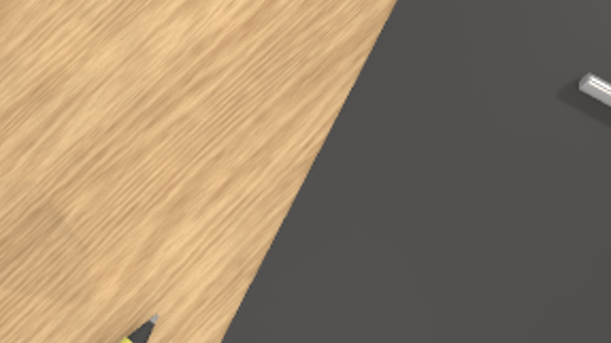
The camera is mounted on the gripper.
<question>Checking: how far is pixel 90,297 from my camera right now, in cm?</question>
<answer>31.6 centimeters</answer>
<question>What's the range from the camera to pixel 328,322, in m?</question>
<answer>0.334 meters</answer>
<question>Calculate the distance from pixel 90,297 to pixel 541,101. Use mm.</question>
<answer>201 millimeters</answer>
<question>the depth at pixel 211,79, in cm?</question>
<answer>33.5 centimeters</answer>
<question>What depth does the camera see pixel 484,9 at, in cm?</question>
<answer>36.1 centimeters</answer>
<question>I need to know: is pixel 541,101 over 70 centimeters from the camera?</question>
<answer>No</answer>
